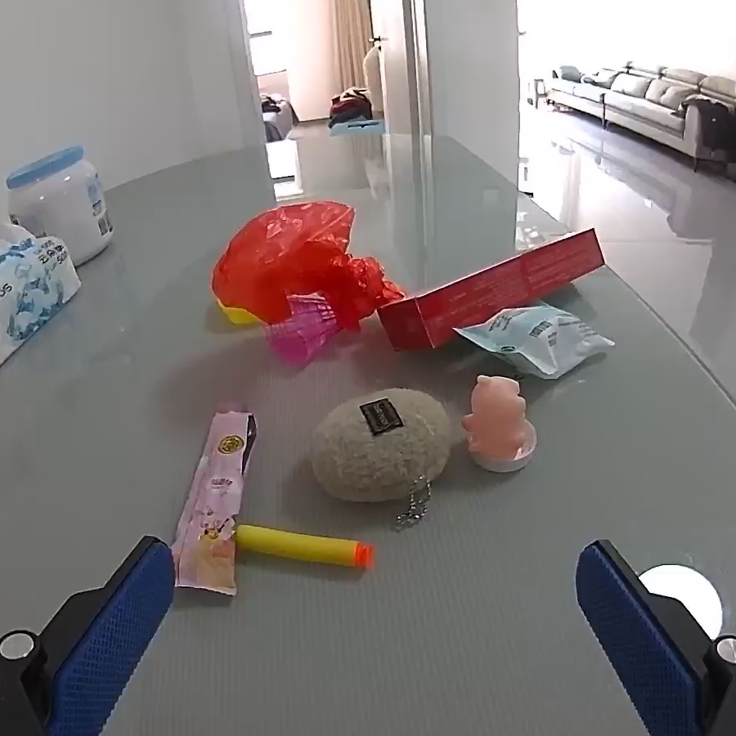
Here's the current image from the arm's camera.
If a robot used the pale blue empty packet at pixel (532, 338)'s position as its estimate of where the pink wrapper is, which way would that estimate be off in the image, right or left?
right

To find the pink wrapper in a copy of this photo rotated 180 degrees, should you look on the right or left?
right

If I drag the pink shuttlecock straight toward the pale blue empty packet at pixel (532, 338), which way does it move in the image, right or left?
right

